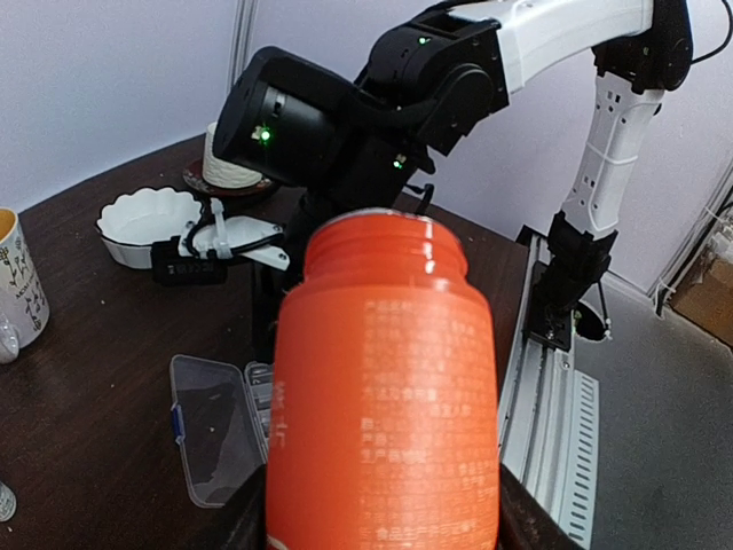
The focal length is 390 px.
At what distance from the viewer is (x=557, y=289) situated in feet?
1.62

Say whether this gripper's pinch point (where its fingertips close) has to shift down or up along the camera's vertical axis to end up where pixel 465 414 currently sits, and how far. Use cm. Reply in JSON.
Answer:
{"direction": "up", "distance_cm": 2.9}

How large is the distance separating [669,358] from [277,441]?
67.4cm

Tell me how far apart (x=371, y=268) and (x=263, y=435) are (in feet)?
0.85

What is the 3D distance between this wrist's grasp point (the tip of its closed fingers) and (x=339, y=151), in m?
0.17

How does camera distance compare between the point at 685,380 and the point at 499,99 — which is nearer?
the point at 499,99

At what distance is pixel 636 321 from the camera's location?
1.841 ft

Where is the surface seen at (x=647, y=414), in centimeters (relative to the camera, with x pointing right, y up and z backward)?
(35.4, -16.6, -40.0)

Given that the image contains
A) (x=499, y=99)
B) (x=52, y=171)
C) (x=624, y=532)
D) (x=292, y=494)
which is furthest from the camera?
(x=52, y=171)

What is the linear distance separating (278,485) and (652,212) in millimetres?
752

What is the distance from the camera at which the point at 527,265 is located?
2.000ft

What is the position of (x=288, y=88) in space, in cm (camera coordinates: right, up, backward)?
(-4.5, 10.0, -17.4)

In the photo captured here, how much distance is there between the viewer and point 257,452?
27.6cm

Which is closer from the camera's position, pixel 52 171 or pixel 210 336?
pixel 210 336

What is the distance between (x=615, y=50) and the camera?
10.82 inches

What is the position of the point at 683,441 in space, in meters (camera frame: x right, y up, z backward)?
(0.407, -0.206, -0.373)

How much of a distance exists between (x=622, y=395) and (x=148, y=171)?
80.6 centimetres

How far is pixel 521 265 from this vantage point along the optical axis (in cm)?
60.4

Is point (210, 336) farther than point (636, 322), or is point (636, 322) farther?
point (636, 322)

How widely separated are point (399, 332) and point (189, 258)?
0.20 m

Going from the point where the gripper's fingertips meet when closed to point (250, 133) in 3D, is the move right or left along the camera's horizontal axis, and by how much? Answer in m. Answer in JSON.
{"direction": "left", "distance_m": 0.063}

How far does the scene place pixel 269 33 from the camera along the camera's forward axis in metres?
0.70

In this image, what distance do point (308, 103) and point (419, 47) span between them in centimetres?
7.0

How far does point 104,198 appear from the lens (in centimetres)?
48.2

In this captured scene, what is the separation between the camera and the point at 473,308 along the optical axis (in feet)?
0.25

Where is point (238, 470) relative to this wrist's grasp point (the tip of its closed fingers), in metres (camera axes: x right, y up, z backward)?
(-0.108, -0.089, -0.170)

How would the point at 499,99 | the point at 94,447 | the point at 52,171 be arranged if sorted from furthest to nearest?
the point at 52,171 > the point at 94,447 > the point at 499,99
